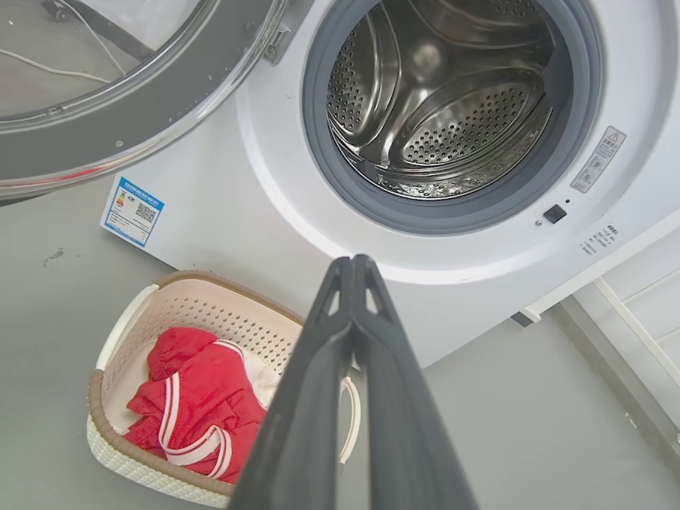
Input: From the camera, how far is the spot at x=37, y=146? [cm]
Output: About 25.6 cm
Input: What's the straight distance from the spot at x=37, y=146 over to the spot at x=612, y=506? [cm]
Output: About 146.1 cm
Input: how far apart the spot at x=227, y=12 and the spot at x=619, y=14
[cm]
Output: About 37.5 cm
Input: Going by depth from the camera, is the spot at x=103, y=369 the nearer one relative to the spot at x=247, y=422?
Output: Yes
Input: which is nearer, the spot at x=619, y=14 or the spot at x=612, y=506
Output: The spot at x=619, y=14
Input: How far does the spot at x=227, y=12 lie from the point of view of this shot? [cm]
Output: About 28.5 cm
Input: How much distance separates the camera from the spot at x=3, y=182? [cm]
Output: About 21.9 cm
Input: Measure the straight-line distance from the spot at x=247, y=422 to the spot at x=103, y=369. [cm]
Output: About 19.3 cm
